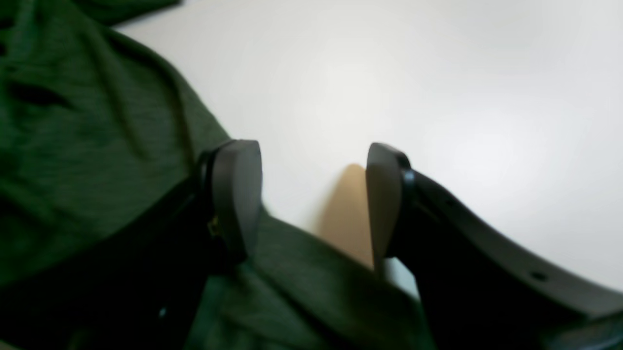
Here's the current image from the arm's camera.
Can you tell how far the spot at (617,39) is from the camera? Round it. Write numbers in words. Five inches
